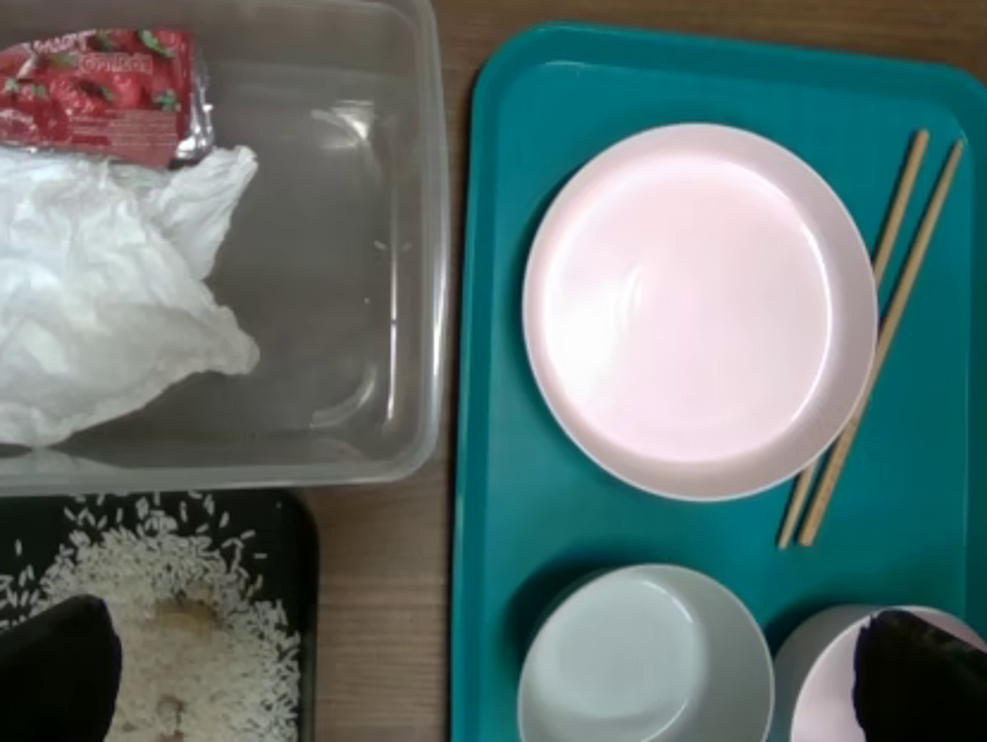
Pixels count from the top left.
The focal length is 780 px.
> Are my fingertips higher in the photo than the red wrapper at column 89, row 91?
no
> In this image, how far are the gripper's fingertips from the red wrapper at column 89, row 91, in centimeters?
approx. 31.6 cm
